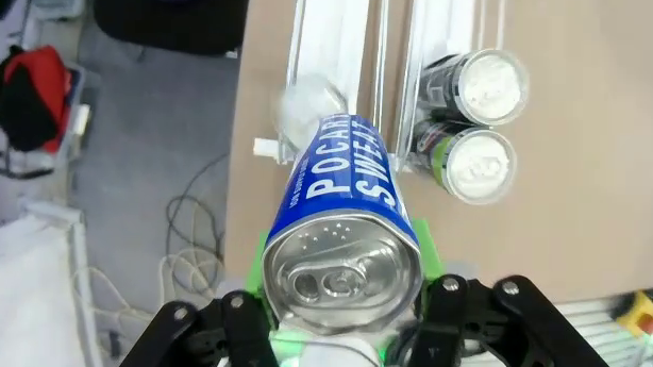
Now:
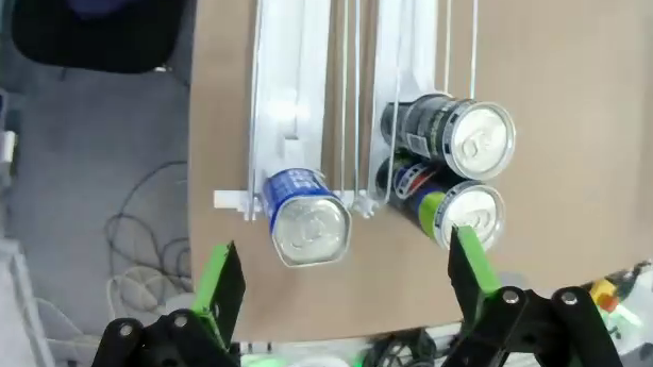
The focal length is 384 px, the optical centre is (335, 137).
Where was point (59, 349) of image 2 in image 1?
[103, 320]
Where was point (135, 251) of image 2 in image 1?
[193, 233]
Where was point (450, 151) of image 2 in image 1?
[458, 93]
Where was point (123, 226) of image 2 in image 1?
[185, 207]
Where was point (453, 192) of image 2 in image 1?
[461, 134]
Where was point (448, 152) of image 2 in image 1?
[457, 94]
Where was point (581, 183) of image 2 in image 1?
[627, 181]
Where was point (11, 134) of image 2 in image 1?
[85, 108]
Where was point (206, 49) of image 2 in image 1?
[257, 11]
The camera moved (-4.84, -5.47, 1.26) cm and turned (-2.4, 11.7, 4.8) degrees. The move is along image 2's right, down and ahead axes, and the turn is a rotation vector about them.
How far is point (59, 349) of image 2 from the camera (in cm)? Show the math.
Match in image 1: (103, 320)
Lens distortion: too large to triangulate
Depth ≈ 115.3 cm
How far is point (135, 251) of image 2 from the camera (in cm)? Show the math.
Match in image 1: (193, 233)
Lens distortion: too large to triangulate
Depth ≈ 121.7 cm
